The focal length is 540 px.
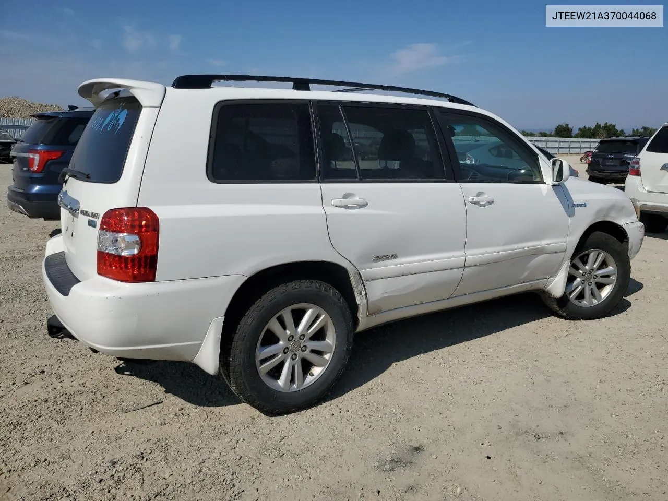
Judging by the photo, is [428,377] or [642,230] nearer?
[428,377]

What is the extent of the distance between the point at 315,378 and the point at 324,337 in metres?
0.25

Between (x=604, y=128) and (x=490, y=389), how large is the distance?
53185 mm

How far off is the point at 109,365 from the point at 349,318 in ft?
5.67

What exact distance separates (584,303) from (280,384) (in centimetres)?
288

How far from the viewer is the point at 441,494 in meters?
2.46

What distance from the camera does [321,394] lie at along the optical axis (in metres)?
3.21

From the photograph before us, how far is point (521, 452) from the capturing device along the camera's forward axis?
109 inches

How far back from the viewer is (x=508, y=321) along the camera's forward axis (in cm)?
465

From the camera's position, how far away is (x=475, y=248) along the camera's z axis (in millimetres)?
3734

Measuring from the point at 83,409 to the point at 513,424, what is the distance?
2.47 meters

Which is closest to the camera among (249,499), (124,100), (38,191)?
(249,499)

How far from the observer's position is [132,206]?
101 inches

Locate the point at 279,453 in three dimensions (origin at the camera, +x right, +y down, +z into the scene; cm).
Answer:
(-28, 104, 278)

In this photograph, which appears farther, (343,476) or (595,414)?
(595,414)

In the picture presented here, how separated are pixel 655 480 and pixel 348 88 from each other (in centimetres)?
277

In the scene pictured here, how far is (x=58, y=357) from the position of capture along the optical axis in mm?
3797

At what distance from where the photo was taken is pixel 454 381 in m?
3.55

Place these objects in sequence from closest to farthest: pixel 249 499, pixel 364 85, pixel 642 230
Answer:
1. pixel 249 499
2. pixel 364 85
3. pixel 642 230

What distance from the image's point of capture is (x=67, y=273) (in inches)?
121

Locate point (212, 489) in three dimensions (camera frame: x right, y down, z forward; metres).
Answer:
(-0.56, 1.10, 2.49)

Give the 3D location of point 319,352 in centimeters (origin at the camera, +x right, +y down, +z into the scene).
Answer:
(-9, 61, 324)

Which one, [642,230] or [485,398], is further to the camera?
[642,230]
